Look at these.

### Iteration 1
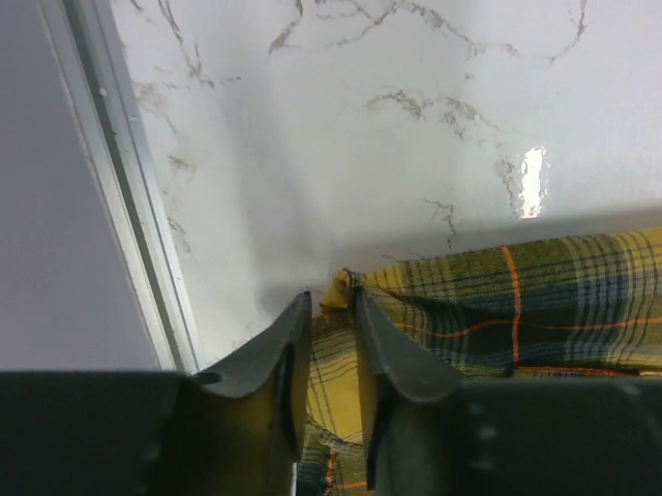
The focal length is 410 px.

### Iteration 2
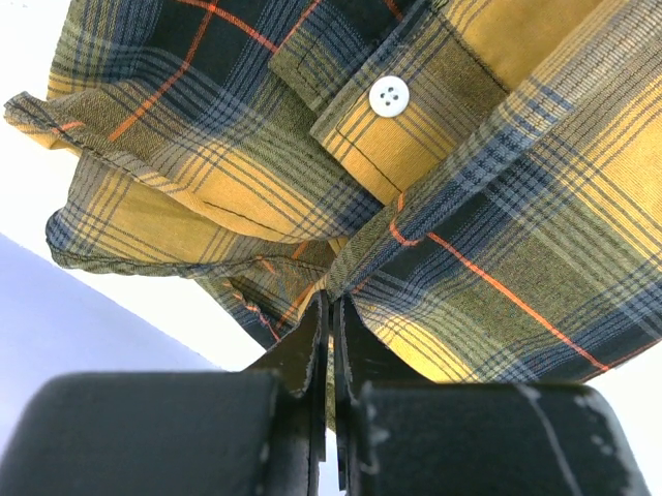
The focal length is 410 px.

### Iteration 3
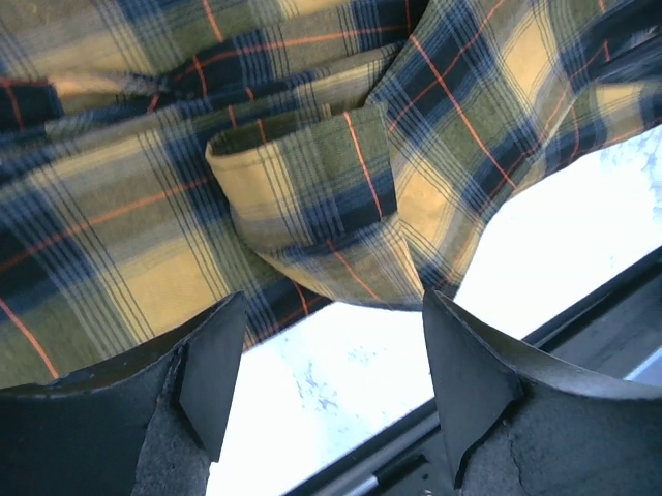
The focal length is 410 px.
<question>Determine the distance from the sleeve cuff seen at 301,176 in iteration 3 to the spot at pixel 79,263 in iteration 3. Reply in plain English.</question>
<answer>Around 11.7 centimeters.</answer>
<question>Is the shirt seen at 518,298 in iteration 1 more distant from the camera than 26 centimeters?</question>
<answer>No.</answer>
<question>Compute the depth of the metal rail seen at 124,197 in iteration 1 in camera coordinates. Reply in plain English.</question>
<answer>Depth: 19.5 centimeters.</answer>
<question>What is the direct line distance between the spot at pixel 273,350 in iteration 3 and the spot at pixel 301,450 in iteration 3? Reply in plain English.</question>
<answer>My estimate is 9.0 centimeters.</answer>
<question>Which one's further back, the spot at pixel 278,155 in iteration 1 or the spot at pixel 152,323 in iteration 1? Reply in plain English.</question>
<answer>The spot at pixel 152,323 in iteration 1, it's more distant.</answer>
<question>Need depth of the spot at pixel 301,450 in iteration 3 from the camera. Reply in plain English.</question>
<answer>Roughly 30.9 centimeters.</answer>
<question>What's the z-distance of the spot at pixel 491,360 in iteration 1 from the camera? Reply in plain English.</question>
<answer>I'd estimate 16.0 centimeters.</answer>
